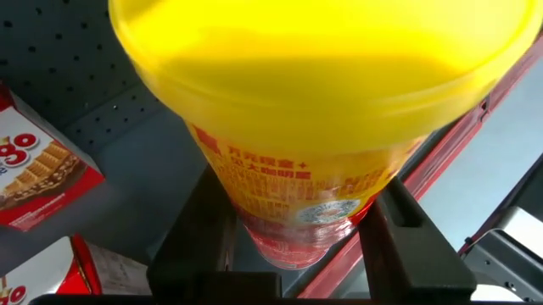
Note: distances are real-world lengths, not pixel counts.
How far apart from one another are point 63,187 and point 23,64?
0.127m

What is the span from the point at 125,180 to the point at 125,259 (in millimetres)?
151

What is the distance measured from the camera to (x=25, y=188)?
27.5 cm

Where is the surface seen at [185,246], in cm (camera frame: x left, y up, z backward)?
(2.1, -2.2, -6.9)

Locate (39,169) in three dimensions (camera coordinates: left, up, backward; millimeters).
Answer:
(223, -15, -272)

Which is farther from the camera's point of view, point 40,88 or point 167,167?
point 167,167

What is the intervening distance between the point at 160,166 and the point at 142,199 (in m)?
0.045

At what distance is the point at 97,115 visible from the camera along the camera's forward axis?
1.095 ft

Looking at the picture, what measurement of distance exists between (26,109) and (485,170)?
1.605 m

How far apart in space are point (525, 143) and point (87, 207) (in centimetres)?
180.6

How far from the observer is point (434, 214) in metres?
1.189

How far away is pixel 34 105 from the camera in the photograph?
0.284 metres

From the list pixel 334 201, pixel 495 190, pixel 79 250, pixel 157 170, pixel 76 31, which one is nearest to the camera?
pixel 334 201

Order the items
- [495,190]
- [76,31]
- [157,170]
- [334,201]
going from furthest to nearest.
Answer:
[495,190] → [157,170] → [76,31] → [334,201]

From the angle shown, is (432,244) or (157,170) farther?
(157,170)

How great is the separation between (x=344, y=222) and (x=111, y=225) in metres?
0.310

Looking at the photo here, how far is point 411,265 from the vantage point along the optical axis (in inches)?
2.60

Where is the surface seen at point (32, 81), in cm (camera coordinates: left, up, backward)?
(22.9, 6.9, -27.2)

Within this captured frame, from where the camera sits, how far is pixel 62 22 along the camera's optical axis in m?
0.261

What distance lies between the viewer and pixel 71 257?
0.512 ft

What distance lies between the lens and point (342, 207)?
0.214ft

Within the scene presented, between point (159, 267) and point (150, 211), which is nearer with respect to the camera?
point (159, 267)

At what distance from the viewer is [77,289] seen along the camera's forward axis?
14.8cm
